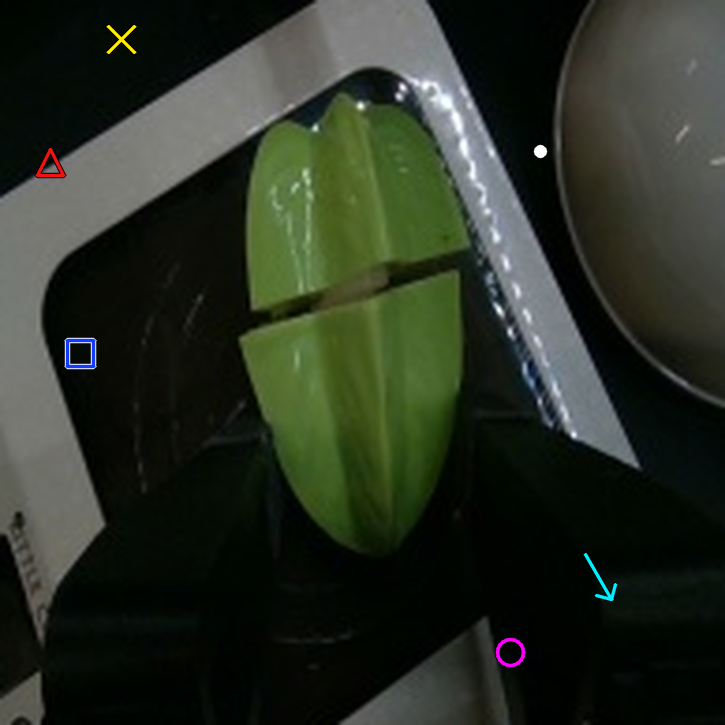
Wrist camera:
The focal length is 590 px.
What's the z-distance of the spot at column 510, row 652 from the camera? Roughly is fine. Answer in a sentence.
The range from the camera to the spot at column 510, row 652 is 4 inches.

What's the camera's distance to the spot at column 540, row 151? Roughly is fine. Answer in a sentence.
Seen from the camera, the spot at column 540, row 151 lies at a depth of 8 inches.

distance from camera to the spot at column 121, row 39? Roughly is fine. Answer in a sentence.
By my estimate, the spot at column 121, row 39 is 8 inches from the camera.

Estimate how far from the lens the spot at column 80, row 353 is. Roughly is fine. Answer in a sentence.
From the lens, the spot at column 80, row 353 is about 6 inches away.

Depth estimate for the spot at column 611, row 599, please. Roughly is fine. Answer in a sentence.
The spot at column 611, row 599 has a depth from the camera of 3 inches.

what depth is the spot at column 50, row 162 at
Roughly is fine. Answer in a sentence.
Looking through the camera, the spot at column 50, row 162 is about 7 inches away.

